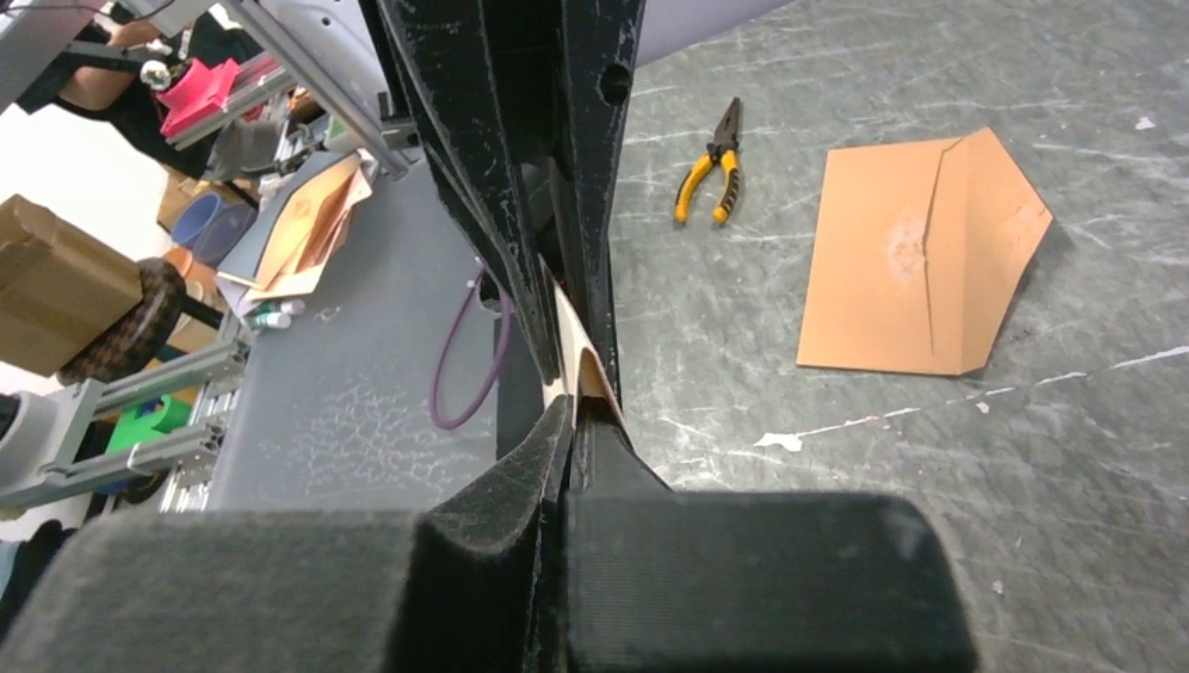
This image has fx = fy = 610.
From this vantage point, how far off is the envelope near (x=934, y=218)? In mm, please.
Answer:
Depth: 481 mm.
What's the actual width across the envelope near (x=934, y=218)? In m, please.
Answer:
Roughly 0.154 m.
